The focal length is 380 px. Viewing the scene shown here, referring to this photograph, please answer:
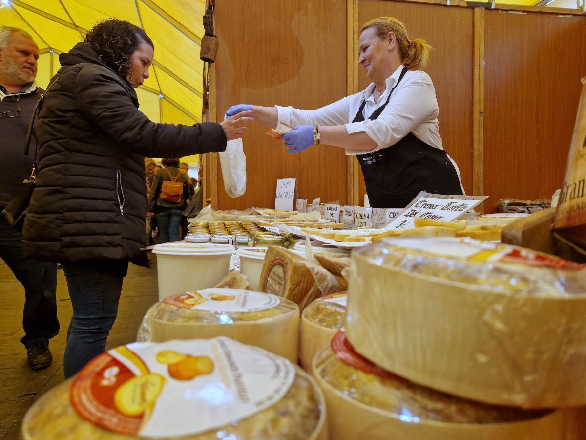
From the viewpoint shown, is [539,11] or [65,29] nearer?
[539,11]

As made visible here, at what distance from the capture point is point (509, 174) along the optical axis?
4.07m

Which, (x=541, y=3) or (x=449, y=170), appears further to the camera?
(x=541, y=3)

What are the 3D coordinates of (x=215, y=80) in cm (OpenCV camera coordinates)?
(-73, -130, 356)

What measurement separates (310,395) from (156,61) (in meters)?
10.5

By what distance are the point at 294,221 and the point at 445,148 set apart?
8.04 ft

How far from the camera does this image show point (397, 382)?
0.39 m

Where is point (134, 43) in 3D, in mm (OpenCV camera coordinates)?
(-661, -732, 1581)

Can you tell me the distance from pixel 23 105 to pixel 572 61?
16.8ft

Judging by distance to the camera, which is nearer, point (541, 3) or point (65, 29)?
point (541, 3)

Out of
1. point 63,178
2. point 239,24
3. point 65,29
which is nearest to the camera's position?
point 63,178

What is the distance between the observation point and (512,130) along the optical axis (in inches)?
160

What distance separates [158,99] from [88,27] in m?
3.59

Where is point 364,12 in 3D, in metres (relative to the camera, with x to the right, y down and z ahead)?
(0.71, -2.05, 3.77)

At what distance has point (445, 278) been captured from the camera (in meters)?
0.35

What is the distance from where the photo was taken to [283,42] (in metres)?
3.67

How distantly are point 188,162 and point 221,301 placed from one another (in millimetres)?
15046

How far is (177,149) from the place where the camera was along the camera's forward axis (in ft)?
4.84

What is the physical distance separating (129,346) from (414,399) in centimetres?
32

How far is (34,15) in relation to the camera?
9367 millimetres

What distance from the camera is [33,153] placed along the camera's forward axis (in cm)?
227

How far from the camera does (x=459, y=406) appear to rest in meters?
0.36

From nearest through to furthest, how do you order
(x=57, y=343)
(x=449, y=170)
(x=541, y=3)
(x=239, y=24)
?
(x=449, y=170) < (x=57, y=343) < (x=239, y=24) < (x=541, y=3)
